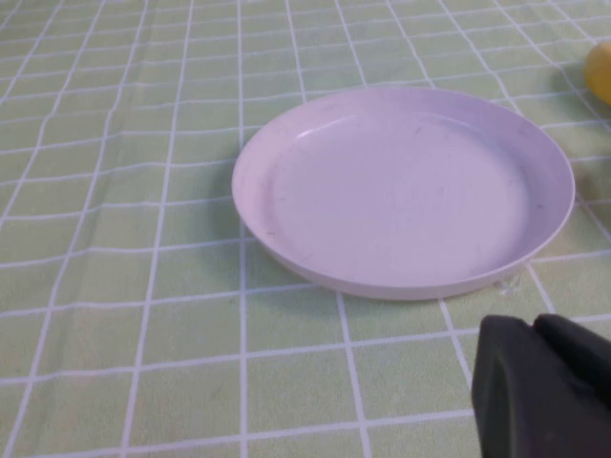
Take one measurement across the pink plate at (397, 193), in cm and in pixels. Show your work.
Physical size ≈ 17.4 cm
Edges: (233, 193), (574, 193)
Apparent size = 574 - 233 = 341 px
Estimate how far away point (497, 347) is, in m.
0.10
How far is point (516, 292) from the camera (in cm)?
27.1
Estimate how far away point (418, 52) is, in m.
0.46
